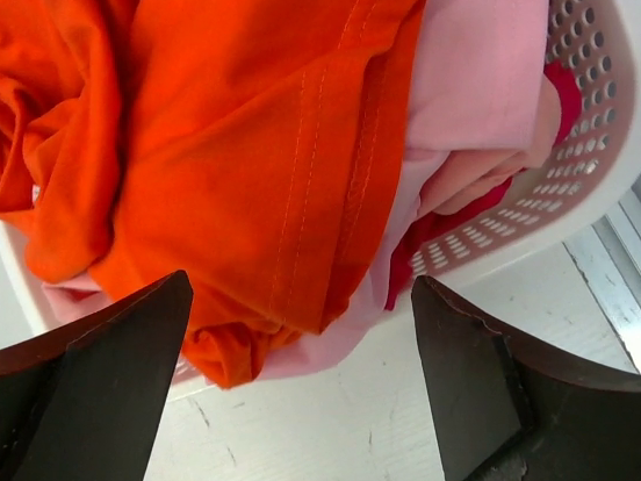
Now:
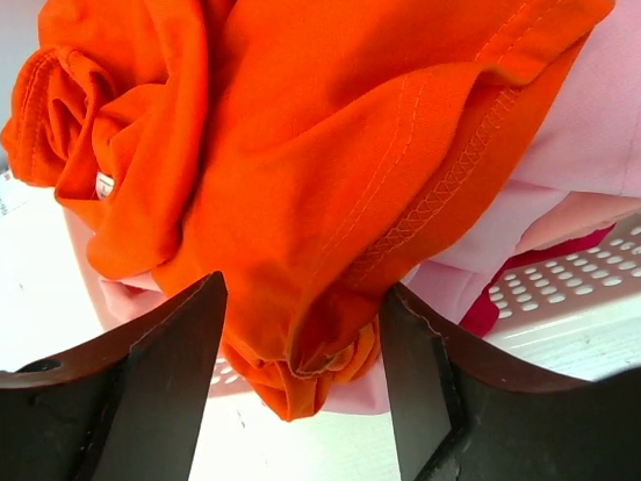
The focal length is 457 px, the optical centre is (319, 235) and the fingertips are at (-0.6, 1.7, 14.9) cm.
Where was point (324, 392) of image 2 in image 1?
[260, 357]
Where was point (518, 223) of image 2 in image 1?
[415, 187]
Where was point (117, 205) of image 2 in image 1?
[44, 208]
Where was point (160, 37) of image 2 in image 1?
[72, 51]
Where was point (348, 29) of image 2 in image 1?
[230, 19]
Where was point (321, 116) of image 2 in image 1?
[227, 108]
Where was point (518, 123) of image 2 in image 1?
[393, 88]
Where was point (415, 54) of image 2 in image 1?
[294, 31]
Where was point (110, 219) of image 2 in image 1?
[40, 222]
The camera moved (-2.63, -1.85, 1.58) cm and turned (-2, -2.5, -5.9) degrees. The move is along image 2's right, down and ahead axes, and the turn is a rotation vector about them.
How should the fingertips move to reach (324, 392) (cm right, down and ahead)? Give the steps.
Match in image 1: (260, 357)
Lens distortion: small
Corrected for the turn = (260, 357) rotated by (2, 2.5, 5.9) degrees = (269, 334)
Parallax in y = 334 - 392 = -58 px
Pixels from centre = 334 - 235 = 99 px
Depth = (focal length * move down - pixels from centre * move ahead) / parallax = (457 * (-1.85) - 99 * 1.58) / (-58) = (-845.45 - 156.42) / (-58) = -1001.87 / (-58) = 17.3 cm
Right of the camera = (x - centre x) * depth / focal length = (324 - 319) * 17.3 / 457 = 0.2 cm
Down from the camera = (y - centre y) * depth / focal length = (392 - 235) * 17.3 / 457 = 5.9 cm
Offset = (right, down, depth) - fingertips = (0.2, 5.9, 17.3) - (-0.6, 1.7, 14.9) = (0.8, 4.2, 2.4) cm
If I closed now, would that point be between the fingertips? no
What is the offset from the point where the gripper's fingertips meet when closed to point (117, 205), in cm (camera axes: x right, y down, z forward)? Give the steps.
Match in image 1: (44, 208)
Lens distortion: small
Corrected for the turn = (44, 208) rotated by (2, 2.5, 5.9) degrees = (74, 166)
Parallax in x = 74 - 117 = -43 px
Pixels from centre = 74 - 319 = -245 px
Depth = (focal length * move right - pixels from centre * move ahead) / parallax = (457 * (-2.63) - (-245) * 1.58) / (-43) = (-1201.91 - (-387.1)) / (-43) = -814.81 / (-43) = 18.9 cm
Right of the camera = (x - centre x) * depth / focal length = (117 - 319) * 18.9 / 457 = -8.4 cm
Down from the camera = (y - centre y) * depth / focal length = (205 - 235) * 18.9 / 457 = -1.2 cm
Offset = (right, down, depth) - fingertips = (-8.4, -1.2, 18.9) - (-0.6, 1.7, 14.9) = (-7.8, -2.9, 4.0) cm
If I closed now, would that point be between the fingertips? no
